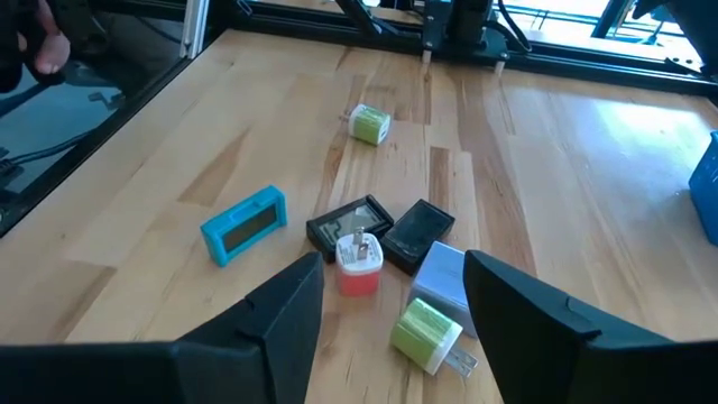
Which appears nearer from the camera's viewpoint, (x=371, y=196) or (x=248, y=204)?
(x=248, y=204)

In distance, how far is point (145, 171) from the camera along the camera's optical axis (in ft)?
1.08

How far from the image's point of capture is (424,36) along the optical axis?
1.725ft

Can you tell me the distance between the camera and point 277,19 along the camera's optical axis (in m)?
0.56

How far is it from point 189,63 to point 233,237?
324 millimetres

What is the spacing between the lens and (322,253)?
277mm

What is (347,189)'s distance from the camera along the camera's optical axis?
336 millimetres

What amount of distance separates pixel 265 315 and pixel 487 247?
265mm

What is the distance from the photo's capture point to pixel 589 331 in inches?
2.37

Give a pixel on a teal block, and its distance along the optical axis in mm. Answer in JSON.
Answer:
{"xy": [245, 225], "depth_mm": 264}

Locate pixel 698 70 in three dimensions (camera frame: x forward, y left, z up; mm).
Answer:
(541, -497, 197)

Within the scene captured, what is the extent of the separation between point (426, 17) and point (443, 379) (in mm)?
509

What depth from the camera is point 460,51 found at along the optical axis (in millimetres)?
521

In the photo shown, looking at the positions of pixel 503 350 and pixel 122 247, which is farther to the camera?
pixel 122 247

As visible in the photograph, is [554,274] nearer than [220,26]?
Yes

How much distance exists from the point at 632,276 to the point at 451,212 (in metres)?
0.15

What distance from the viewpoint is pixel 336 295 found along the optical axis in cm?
26.0

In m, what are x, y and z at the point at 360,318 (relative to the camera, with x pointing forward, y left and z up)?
(0.250, 0.004, -0.080)
